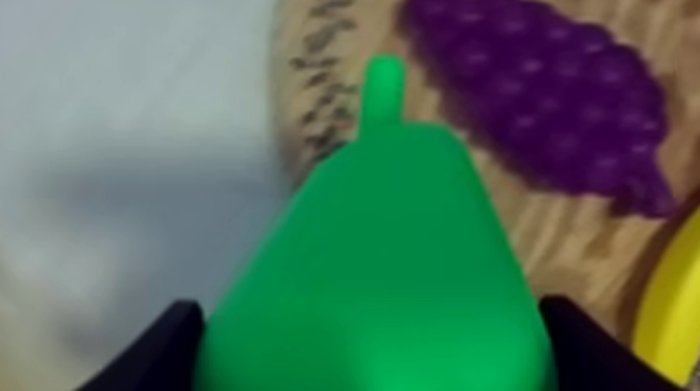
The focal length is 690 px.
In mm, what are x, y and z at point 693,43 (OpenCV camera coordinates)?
(167, -74, 301)

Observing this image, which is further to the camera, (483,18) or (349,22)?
(349,22)

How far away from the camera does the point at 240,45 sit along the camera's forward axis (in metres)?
0.318

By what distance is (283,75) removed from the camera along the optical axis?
0.991 ft

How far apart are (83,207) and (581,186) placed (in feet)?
0.772

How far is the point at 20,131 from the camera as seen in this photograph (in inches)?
12.93

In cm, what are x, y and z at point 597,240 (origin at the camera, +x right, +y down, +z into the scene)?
(11.6, 2.1, 31.0)

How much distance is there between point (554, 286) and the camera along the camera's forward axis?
31.2 centimetres

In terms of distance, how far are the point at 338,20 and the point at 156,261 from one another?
0.144m

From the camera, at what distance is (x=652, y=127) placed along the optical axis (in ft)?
0.846

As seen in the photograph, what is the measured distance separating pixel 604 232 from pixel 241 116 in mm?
179

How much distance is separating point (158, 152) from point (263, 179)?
0.177 ft

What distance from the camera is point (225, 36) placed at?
0.318 meters

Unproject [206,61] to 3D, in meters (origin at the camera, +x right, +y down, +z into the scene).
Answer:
(-0.068, -0.064, 0.320)

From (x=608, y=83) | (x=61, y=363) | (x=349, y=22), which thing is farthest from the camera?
(x=61, y=363)

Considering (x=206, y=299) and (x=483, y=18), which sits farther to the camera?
(x=206, y=299)

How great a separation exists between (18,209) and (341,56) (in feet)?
0.608

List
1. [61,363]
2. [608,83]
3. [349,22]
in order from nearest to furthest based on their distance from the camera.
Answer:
1. [608,83]
2. [349,22]
3. [61,363]

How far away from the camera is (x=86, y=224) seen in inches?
12.97

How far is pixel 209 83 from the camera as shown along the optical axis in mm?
320

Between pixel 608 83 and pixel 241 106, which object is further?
pixel 241 106

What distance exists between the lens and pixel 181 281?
1.074 feet
